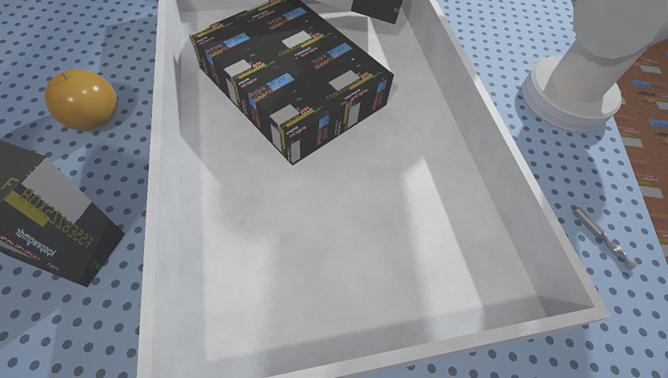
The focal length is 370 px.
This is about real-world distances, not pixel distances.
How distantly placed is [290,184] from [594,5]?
0.417 m

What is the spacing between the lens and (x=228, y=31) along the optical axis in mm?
516

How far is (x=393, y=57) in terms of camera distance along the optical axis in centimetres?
59.9

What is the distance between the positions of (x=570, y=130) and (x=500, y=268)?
25.8 centimetres

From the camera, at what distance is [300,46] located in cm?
51.0

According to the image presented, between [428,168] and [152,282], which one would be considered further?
[428,168]

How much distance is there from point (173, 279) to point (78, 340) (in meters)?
0.105

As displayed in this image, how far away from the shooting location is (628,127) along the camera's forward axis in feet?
6.013

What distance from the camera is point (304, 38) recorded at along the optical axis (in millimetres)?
519

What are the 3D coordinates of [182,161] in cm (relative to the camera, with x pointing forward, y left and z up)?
(47.4, 19.2, 3.5)

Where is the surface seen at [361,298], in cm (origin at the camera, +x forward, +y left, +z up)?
(39.9, -2.9, -11.6)

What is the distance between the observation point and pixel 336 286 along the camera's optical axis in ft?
1.324

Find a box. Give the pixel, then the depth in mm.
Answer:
(291,74), 481 mm

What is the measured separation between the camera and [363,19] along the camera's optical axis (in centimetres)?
64.5

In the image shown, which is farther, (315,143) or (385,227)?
(315,143)

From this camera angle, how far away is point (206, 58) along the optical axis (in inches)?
20.03

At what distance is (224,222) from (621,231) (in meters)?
0.485

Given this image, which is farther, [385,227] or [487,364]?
[385,227]
